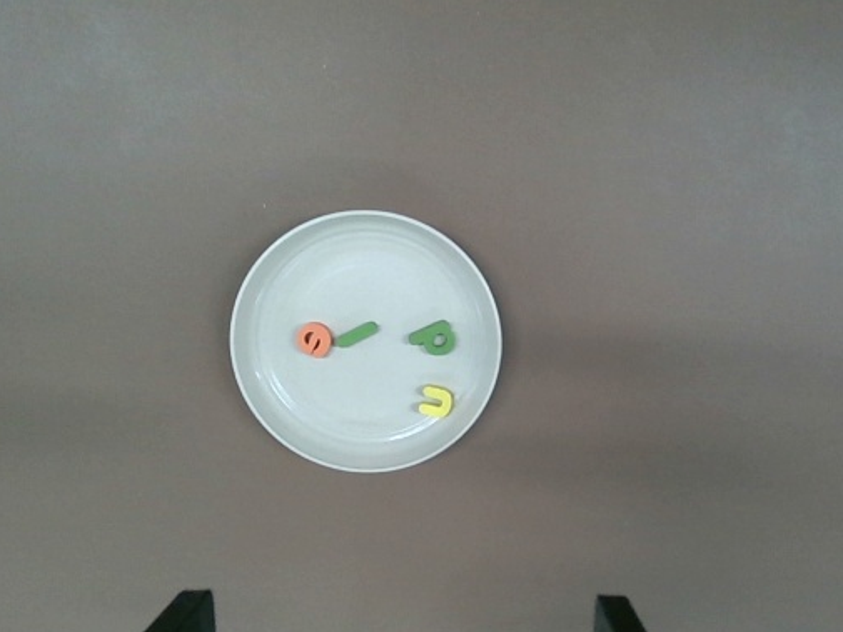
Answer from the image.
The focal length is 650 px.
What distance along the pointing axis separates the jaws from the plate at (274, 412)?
Approximately 33.6 centimetres.
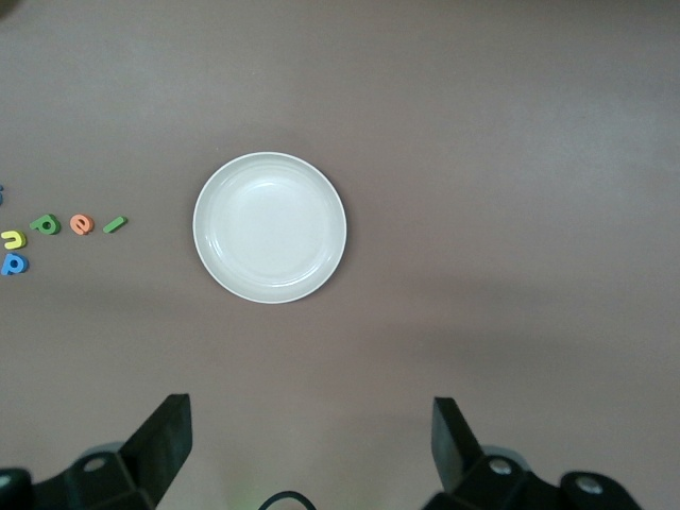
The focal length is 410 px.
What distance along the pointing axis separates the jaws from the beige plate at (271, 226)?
Approximately 39.9 centimetres.
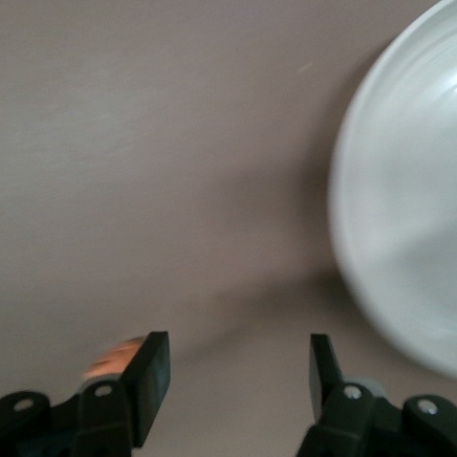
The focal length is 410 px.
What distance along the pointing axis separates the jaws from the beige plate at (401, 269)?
Approximately 5.2 centimetres.
